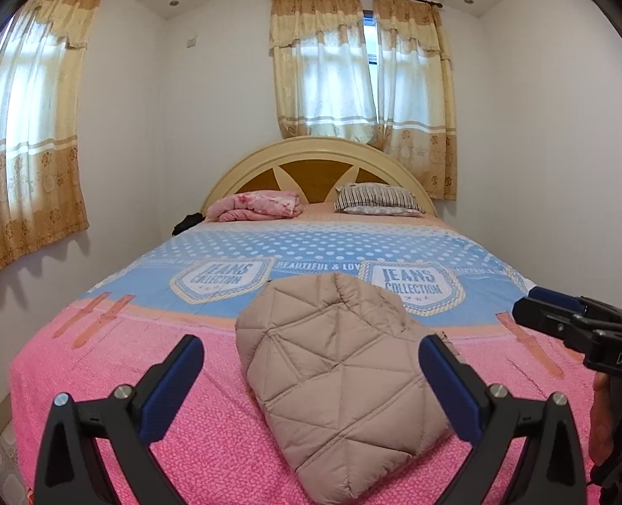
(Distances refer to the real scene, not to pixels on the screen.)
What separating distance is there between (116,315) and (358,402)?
62.5 centimetres

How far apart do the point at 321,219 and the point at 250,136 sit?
3.420ft

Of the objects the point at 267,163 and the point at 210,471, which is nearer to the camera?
the point at 210,471

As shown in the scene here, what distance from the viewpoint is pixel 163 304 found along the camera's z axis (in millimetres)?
594

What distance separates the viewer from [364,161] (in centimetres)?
187.8

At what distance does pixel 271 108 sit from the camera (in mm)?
1855

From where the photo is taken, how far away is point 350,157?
1.878m

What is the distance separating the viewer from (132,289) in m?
0.656

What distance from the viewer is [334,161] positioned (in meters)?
1.896

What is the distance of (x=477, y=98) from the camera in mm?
1634

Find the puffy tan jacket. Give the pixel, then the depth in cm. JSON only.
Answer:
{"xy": [337, 388], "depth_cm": 23.3}

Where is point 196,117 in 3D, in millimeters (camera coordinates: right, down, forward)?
(-999, -1197, 1878)

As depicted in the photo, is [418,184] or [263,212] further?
[418,184]

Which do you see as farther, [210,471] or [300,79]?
[300,79]

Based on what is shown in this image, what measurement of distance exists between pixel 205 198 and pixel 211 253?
1.307m

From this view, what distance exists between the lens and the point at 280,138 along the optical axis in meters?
1.925

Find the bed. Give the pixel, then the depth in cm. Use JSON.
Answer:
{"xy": [190, 438], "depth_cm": 25.2}

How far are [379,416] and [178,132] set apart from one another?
2.472 metres

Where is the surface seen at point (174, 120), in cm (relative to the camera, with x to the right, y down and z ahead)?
(-123.4, -121.6, 188.2)
